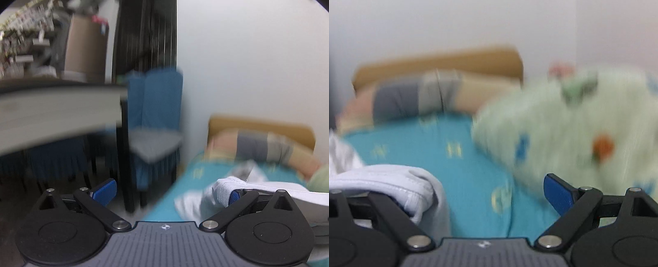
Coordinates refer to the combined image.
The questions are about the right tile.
Depth reading at the teal bed sheet seen at (470, 169) (mm)? Just the number.
473
What's the camera's distance to the point at (541, 205) (mm)? Just the number.
370
The point at (619, 38) — depth (mm)? Just the number.
758
